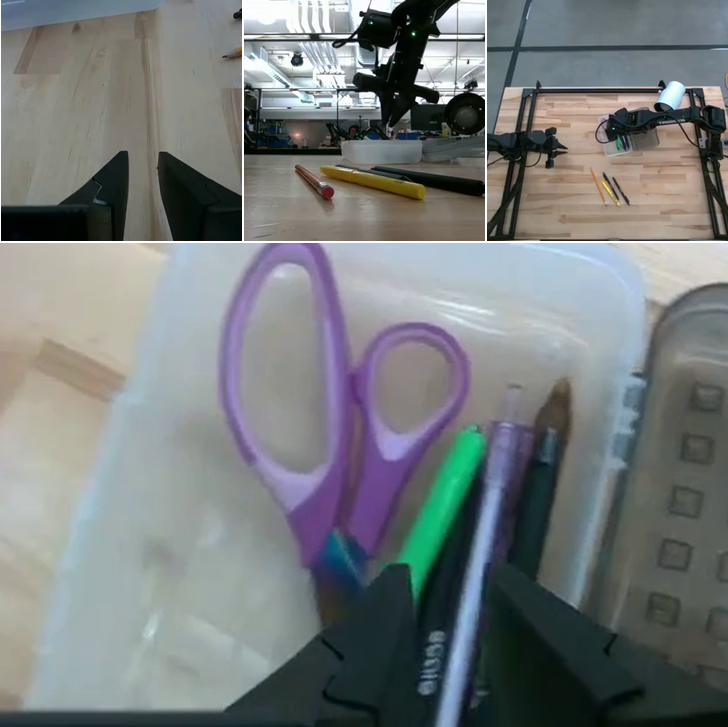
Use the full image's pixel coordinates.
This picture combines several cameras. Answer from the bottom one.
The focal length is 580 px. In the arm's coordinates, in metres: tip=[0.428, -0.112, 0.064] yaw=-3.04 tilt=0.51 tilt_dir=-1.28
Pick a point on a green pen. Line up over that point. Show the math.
Green pen: pixel (441, 517)
Spot straight below the gripper: (458, 588)
Gap right in the image ≈ -0.004 m
Gap up in the image ≈ 0.021 m
Image right, in the arm's axes = (cos(yaw), sin(yaw)) = (cos(-3.04), sin(-3.04)) = (-0.995, -0.101)
Image up, in the arm's axes = (-sin(yaw), cos(yaw)) = (0.101, -0.995)
Move = gap right × image right + gap up × image up = -0.004 × (-0.995, -0.101) + 0.021 × (0.101, -0.995) = (0.006, -0.020) m
New position = tip + move = (0.428, -0.112) + (0.006, -0.020) = (0.434, -0.132) m
Length of the move = √(0.006² + (-0.020)²) = 0.021 m
Already lined up (within 0.02 m)? 0.021 ≥ 0.02, so no
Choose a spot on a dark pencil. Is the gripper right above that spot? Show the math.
Dark pencil: pixel (543, 473)
Spot straight below the gripper: (458, 588)
Gap right in the image ≈ 0.027 m
Gap up in the image ≈ 0.034 m
Image right, in the arm's axes = (cos(yaw), sin(yaw)) = (cos(-3.04), sin(-3.04)) = (-0.995, -0.101)
Image up, in the arm's axes = (-sin(yaw), cos(yaw)) = (0.101, -0.995)
Move = gap right × image right + gap up × image up = 0.027 × (-0.995, -0.101) + 0.034 × (0.101, -0.995) = (-0.023, -0.037) m
New position = tip + move = (0.428, -0.112) + (-0.023, -0.037) = (0.405, -0.149) m
Length of the move = √((-0.023)² + (-0.037)²) = 0.044 m
Lined up (within 0.02 m)? 0.044 ≥ 0.02, so no
